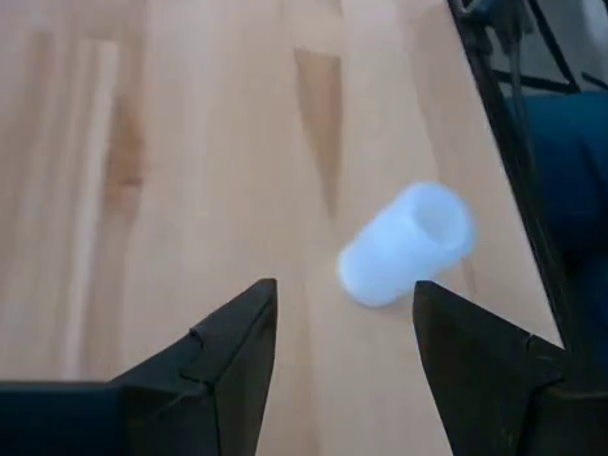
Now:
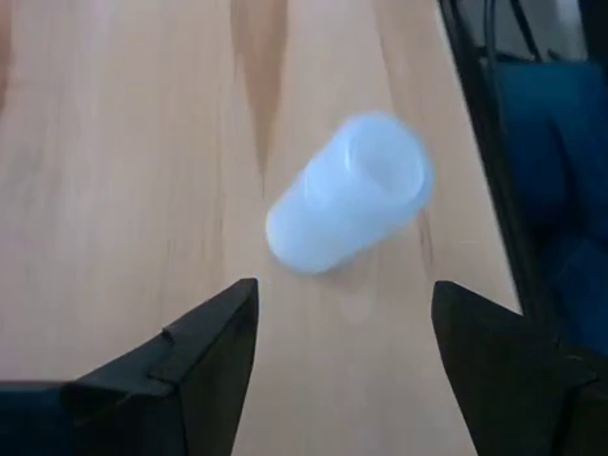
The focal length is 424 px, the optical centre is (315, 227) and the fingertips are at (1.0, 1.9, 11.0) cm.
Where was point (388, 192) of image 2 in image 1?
[438, 242]
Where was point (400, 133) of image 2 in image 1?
[448, 198]
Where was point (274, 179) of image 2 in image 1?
[344, 226]
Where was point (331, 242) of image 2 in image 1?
[391, 278]
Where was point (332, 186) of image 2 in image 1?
[396, 237]
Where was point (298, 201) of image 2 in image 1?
[368, 246]
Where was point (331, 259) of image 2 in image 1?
[391, 294]
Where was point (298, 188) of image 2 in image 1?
[367, 236]
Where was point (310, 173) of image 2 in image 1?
[377, 226]
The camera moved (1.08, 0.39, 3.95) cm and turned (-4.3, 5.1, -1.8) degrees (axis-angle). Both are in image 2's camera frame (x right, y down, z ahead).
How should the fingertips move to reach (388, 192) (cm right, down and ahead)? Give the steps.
Match in image 1: (438, 242)
Lens distortion: small
Without the rotation = (438, 242) rotated by (4.3, -5.1, 1.8) degrees = (398, 213)
Parallax in y = 213 - 192 = 21 px
Pixels from centre = 213 - 227 = -14 px
Depth = (focal length × move down - pixels from centre × move ahead) / parallax = (424 × 0.39 - (-14) × 3.95) / 21 = (165.36 - (-55.3)) / 21 = 220.66 / 21 = 10.5 cm
Right of the camera = (x - centre x) × depth / focal length = (388 - 315) × 10.5 / 424 = 1.8 cm
Down from the camera = (y - centre y) × depth / focal length = (192 - 227) × 10.5 / 424 = -0.9 cm
From the fingertips = (right, down, depth) - fingertips = (1.8, -0.9, 10.5) - (1.0, 1.9, 11.0) = (0.8, -2.8, -0.5) cm
If I closed now, would that point be between the fingertips? no
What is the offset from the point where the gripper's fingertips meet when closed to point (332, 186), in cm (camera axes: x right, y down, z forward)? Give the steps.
Match in image 1: (396, 237)
Lens distortion: small
Without the rotation = (396, 237) rotated by (4.3, -5.1, 1.8) degrees = (358, 207)
Parallax in x = 358 - 332 = 26 px
Pixels from centre = 358 - 315 = 43 px
Depth = (focal length × move right - pixels from centre × move ahead) / parallax = (424 × 1.08 - 43 × 3.95) / 26 = (457.92 - 169.85) / 26 = 288.07 / 26 = 11.1 cm
Right of the camera = (x - centre x) × depth / focal length = (332 - 315) × 11.1 / 424 = 0.4 cm
Down from the camera = (y - centre y) × depth / focal length = (186 - 227) × 11.1 / 424 = -1.1 cm
From the fingertips = (right, down, depth) - fingertips = (0.4, -1.1, 11.1) - (1.0, 1.9, 11.0) = (-0.6, -3.0, 0.1) cm
If I closed now, would that point be between the fingertips? no
